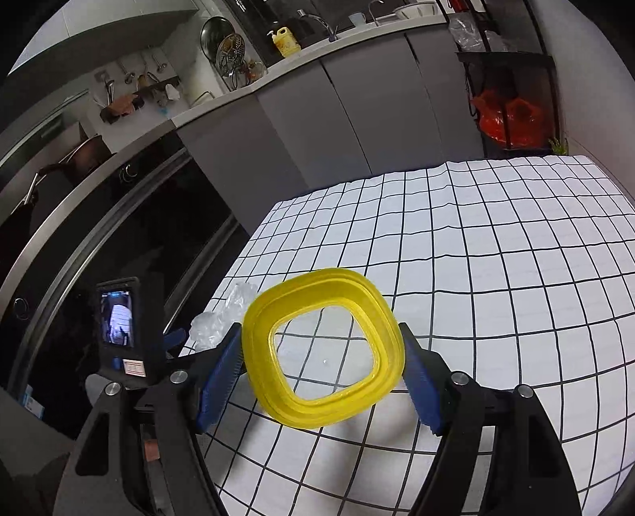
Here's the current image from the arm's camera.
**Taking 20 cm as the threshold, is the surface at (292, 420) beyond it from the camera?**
no

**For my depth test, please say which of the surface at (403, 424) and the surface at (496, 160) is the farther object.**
That would be the surface at (496, 160).

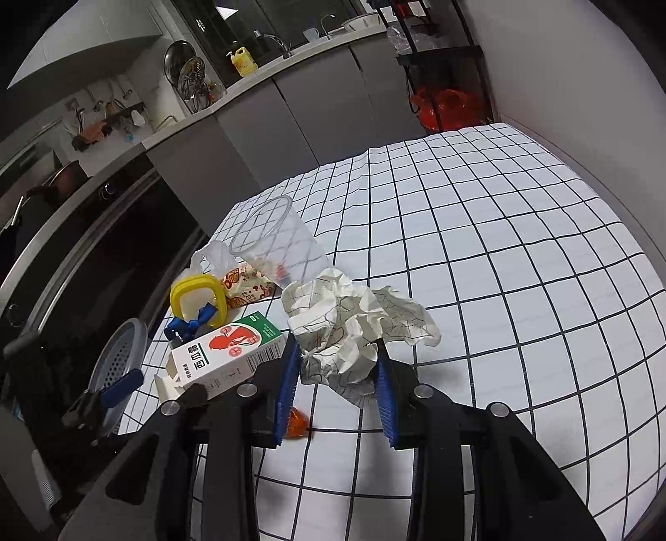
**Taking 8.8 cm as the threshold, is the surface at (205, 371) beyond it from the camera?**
yes

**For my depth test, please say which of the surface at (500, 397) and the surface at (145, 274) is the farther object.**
That would be the surface at (145, 274).

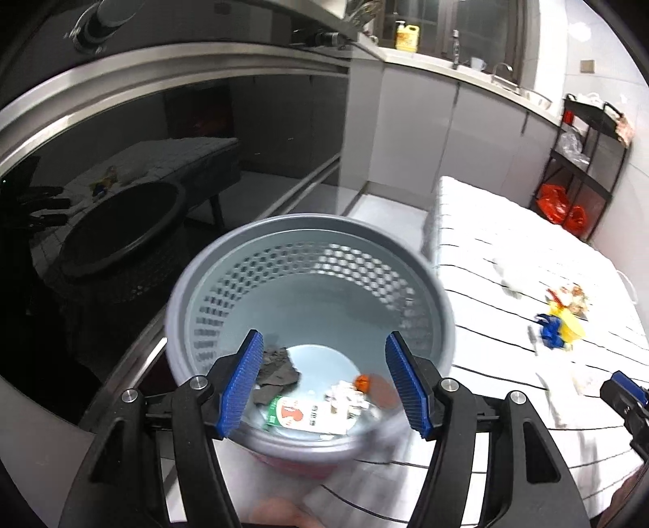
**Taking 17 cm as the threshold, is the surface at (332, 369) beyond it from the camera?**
yes

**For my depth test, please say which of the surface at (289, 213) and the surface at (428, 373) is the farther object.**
That would be the surface at (289, 213).

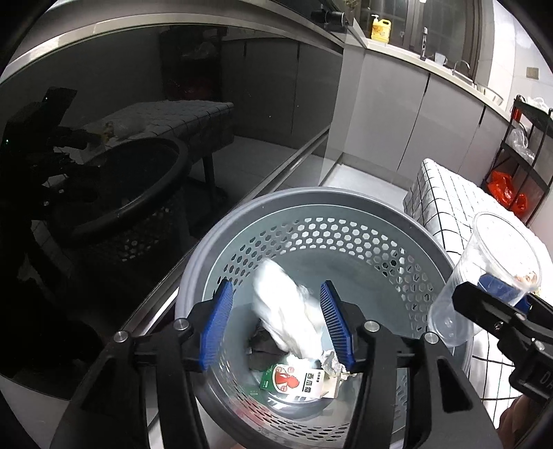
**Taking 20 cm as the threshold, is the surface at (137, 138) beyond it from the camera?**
no

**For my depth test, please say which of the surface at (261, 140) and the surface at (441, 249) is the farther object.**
That would be the surface at (261, 140).

